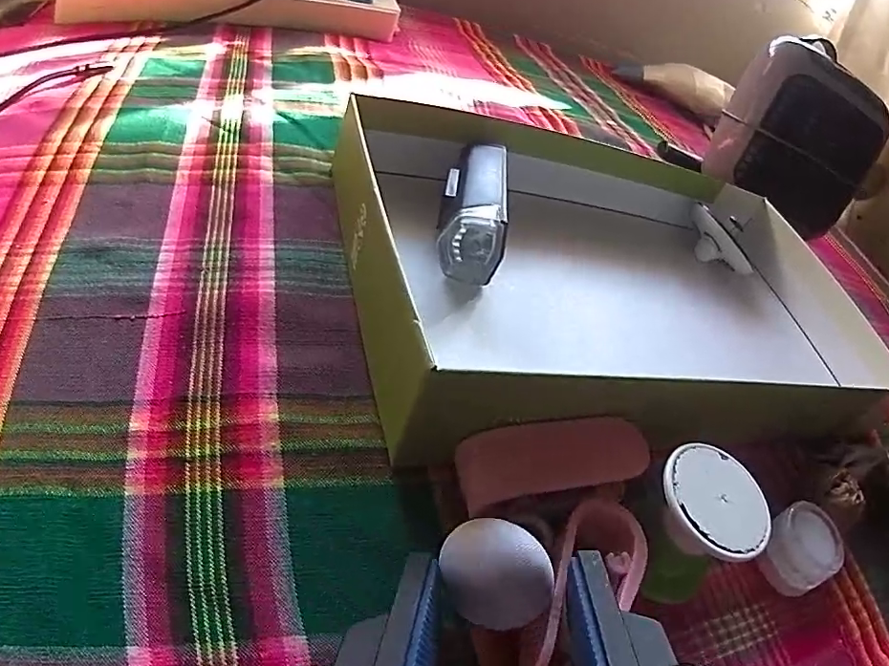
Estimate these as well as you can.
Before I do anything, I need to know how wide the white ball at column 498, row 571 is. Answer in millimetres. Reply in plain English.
I'd estimate 21 millimetres.
